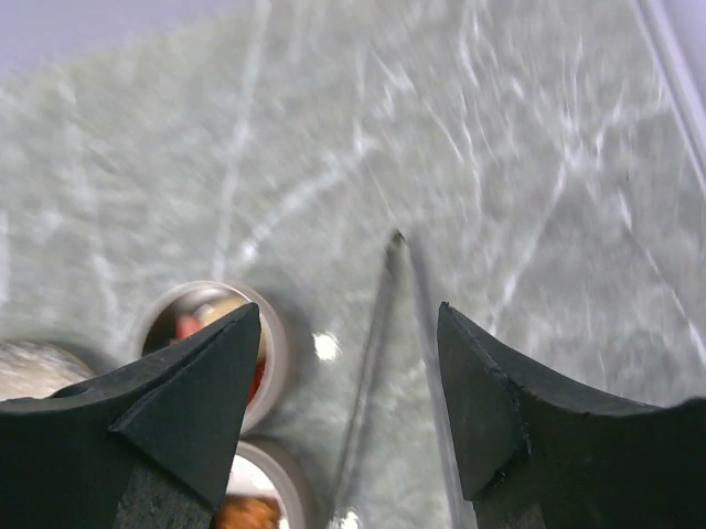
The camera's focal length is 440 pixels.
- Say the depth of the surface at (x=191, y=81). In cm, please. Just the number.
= 43.9
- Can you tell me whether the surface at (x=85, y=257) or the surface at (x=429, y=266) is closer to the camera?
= surface at (x=429, y=266)
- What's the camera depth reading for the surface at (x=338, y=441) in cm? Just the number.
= 33.5
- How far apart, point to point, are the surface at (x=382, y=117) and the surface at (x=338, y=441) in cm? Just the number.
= 27.7
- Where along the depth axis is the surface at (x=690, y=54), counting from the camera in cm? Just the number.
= 35.8
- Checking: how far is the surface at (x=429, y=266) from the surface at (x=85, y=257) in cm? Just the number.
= 32.8
